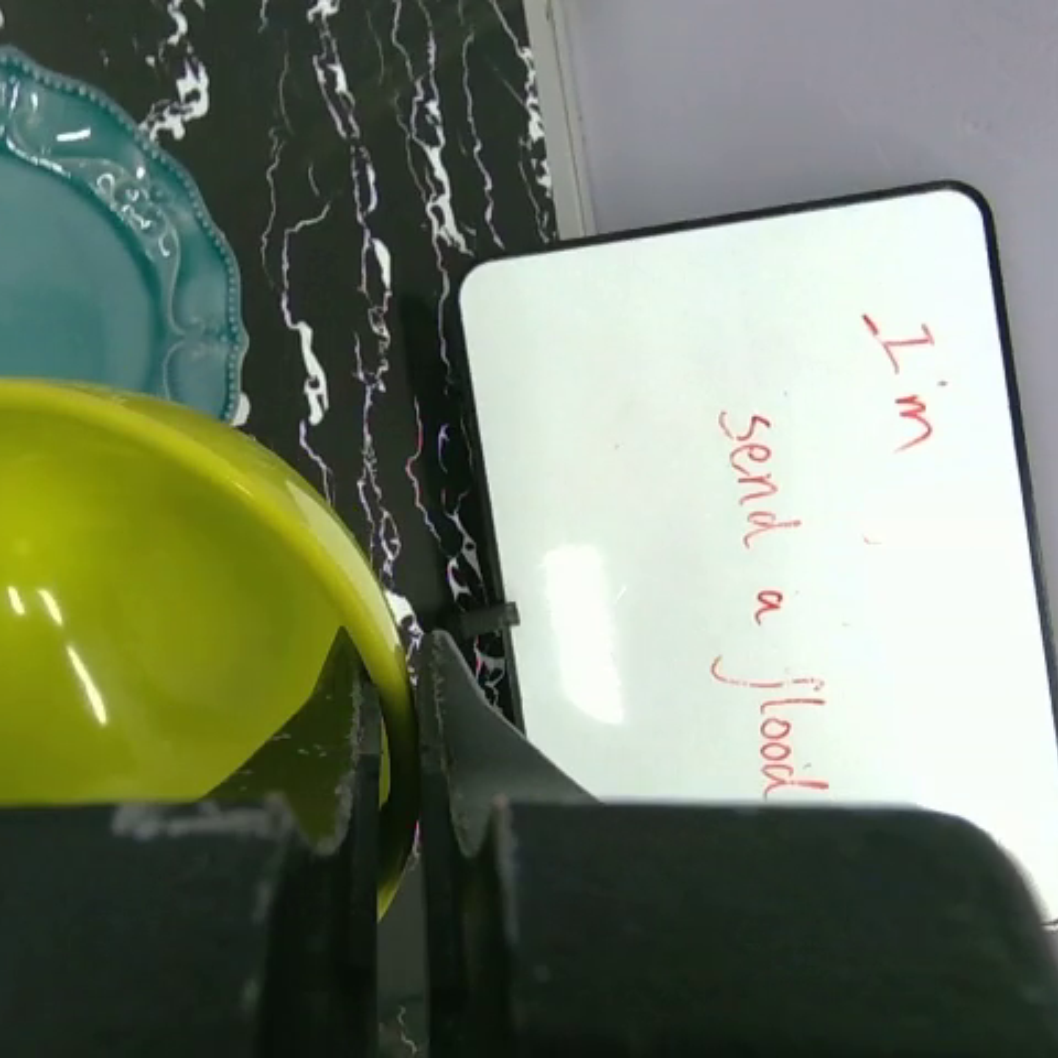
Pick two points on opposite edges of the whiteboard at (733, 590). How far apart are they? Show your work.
Actual size ~ 28.4 cm
Endpoints: (520, 620), (1034, 548)
Size in the image = sqrt((1034 - 520)**2 + (620 - 548)**2) = 519 px
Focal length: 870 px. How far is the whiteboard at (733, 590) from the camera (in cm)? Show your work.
Depth = focal length * actual size / size in the image = 870 * 28.4 / 519 = 47.6 cm
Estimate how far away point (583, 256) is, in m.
0.472
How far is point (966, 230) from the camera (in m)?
0.465
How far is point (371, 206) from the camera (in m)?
0.475
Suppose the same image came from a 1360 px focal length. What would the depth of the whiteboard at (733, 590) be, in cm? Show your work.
Depth = focal length * actual size / size in the image = 1360 * 28.4 / 519 = 74.4 cm
